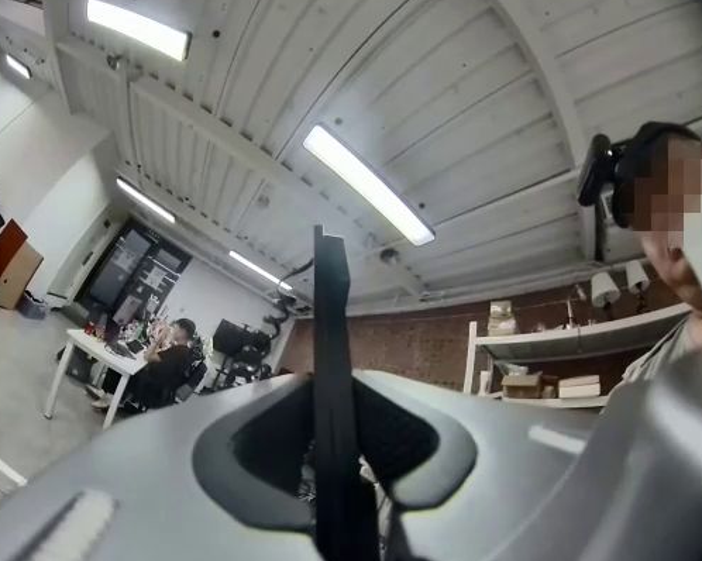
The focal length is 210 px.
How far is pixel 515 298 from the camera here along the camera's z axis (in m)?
2.049

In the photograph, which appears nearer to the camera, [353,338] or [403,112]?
[403,112]

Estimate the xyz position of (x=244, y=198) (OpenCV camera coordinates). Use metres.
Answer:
(-1.351, -1.067, 2.393)

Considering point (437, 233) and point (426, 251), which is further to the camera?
point (426, 251)

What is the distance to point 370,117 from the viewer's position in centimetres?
129.3

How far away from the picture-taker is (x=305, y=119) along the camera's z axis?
1.377 meters

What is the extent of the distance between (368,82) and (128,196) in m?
4.776

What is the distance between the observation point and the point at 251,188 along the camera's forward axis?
2.208 m

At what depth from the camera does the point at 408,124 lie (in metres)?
1.280

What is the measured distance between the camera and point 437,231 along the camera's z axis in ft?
6.967

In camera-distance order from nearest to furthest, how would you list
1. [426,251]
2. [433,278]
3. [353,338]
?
[426,251]
[433,278]
[353,338]

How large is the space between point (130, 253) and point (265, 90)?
15.052ft

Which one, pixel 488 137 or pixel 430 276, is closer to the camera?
pixel 488 137

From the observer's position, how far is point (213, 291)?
4071mm

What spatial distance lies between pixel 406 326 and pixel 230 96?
327.4 centimetres

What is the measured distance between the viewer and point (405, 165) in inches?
61.83

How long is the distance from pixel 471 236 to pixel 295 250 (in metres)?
2.405

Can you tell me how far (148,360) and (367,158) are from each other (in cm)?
267.6

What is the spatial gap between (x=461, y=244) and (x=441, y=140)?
117.5cm

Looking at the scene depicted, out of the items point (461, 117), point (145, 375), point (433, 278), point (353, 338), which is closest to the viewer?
point (461, 117)

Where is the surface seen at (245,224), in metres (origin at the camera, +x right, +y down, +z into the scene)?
(-1.602, -0.859, 2.940)

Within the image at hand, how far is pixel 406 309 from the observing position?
296.8 cm

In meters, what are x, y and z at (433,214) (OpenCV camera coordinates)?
(0.791, -0.613, 1.930)
